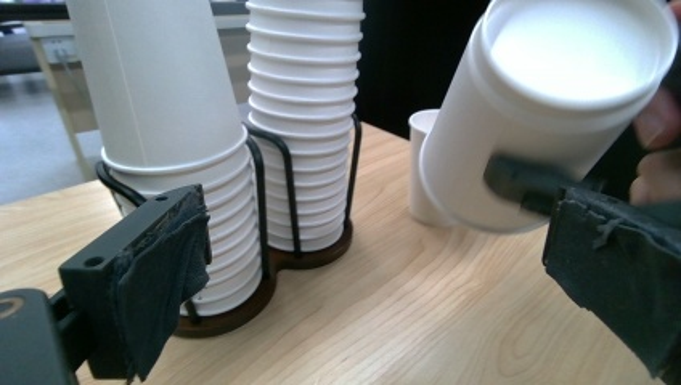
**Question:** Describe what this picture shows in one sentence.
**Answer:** Stacks of white cups stand in a black wire holder on a light wood-grain table, while another white cup is held up at the right near a gripper's dark fingers.

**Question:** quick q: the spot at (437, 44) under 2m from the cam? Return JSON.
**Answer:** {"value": true}

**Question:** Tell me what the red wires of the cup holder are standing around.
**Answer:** The holder's wires are black, not red, and they stand around stacks of white cups.

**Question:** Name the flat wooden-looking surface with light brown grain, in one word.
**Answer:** Table

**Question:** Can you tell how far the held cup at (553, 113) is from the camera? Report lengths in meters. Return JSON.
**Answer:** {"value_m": 0.119}

